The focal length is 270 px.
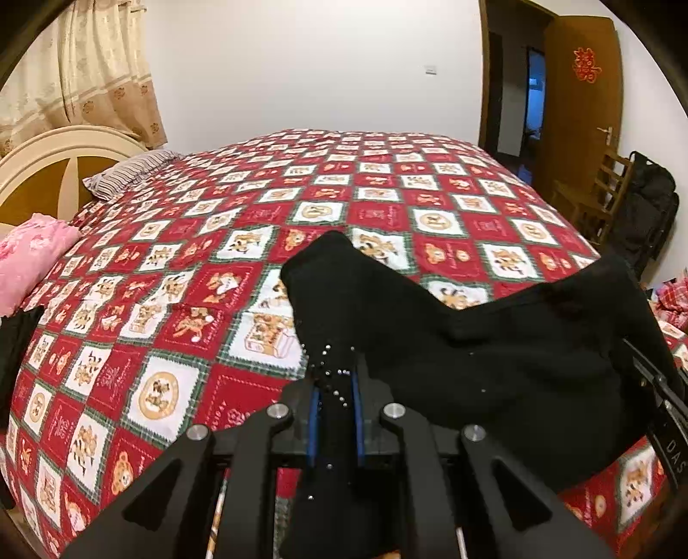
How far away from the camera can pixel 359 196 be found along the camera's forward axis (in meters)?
0.469

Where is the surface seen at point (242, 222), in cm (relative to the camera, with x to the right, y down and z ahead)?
(-16.2, -12.3, 42.1)

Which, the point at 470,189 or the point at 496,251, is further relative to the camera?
the point at 470,189

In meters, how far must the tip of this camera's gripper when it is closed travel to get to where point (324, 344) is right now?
0.031

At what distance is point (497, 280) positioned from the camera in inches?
11.28

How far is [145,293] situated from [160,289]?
0.032m

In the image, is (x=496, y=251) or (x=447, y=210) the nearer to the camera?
(x=496, y=251)

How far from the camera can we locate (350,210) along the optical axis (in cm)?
42.2

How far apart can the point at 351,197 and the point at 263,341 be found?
331 millimetres

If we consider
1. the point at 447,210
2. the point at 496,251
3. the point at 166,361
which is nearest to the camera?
the point at 166,361

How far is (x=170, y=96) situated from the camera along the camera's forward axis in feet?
4.140

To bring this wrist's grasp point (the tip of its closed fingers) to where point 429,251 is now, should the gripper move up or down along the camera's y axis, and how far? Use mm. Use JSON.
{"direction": "up", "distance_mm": 91}

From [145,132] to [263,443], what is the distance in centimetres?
206.6

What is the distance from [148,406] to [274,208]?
1.237 ft

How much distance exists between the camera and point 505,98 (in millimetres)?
2376

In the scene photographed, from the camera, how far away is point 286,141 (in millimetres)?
990

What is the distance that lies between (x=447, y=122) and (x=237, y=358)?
222.6 centimetres

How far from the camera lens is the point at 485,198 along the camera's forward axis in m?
0.466

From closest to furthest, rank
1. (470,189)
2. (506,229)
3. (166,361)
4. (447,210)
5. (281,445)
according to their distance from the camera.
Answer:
(281,445) < (166,361) < (506,229) < (447,210) < (470,189)

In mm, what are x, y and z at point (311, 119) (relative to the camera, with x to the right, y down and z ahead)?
(-184, -1277, 1622)

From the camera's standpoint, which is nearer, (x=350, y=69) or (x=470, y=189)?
(x=470, y=189)

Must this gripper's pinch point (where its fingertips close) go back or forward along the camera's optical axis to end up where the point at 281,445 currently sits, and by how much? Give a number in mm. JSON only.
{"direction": "back", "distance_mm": 67}

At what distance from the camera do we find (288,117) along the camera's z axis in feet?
5.226

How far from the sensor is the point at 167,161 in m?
1.106

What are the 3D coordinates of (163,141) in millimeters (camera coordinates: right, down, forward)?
(-1274, -1115, 1383)

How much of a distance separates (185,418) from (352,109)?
2.043 meters

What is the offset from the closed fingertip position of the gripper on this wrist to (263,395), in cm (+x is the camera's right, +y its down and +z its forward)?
(-6.1, 5.1, 7.3)
